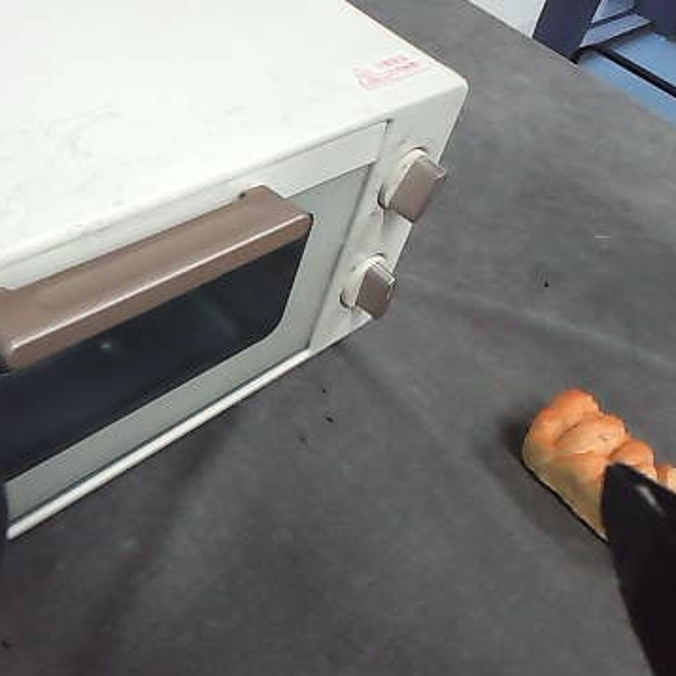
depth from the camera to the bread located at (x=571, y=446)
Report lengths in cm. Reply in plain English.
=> Looks like 50.5 cm.
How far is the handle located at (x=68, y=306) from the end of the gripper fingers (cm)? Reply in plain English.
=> My estimate: 17.8 cm.
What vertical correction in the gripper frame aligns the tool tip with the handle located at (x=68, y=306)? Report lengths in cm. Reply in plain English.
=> The gripper should go 3.3 cm down.
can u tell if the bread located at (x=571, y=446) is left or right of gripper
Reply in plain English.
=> Right, as far as I can tell.
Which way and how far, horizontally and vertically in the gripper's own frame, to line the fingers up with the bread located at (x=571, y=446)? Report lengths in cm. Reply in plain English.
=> Shift 15.4 cm right and 19.3 cm down.
